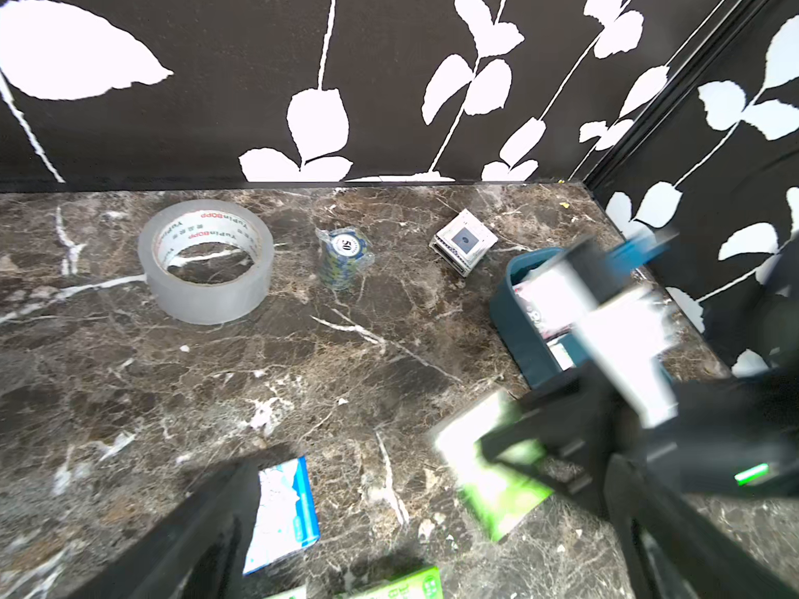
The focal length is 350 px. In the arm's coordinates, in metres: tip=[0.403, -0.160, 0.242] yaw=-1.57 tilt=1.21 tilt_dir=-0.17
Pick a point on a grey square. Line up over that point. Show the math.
Grey square: at (463, 238)
Where the gripper would land: (317, 552)
Offset right in the image ≈ 0.121 m
Offset up in the image ≈ 0.331 m
Image right, in the arm's axes = (cos(yaw), sin(yaw)) = (cos(-1.57), sin(-1.57)) = (0.001, -1.000)
Image up, in the arm's axes = (-sin(yaw), cos(yaw)) = (1.000, 0.001)
Move = offset right × image right + offset up × image up = 0.121 × (0.001, -1.000) + 0.331 × (1.000, 0.001) = (0.331, -0.121) m
New position = tip + move = (0.403, -0.160) + (0.331, -0.121) = (0.734, -0.281) m
Length of the move = √(0.331² + (-0.121)²) = 0.352 m
Lined up before the move (within 0.02 m)? 0.352 ≥ 0.02, so no
